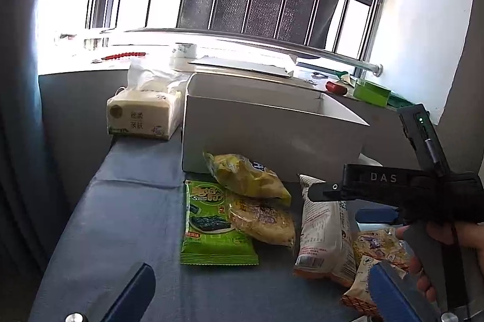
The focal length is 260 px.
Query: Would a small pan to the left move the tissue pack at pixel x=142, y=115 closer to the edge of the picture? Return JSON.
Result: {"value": "no"}
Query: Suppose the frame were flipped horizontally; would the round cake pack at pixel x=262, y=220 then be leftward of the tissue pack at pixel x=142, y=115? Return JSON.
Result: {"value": "yes"}
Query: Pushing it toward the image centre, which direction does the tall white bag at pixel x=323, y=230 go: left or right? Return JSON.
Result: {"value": "left"}
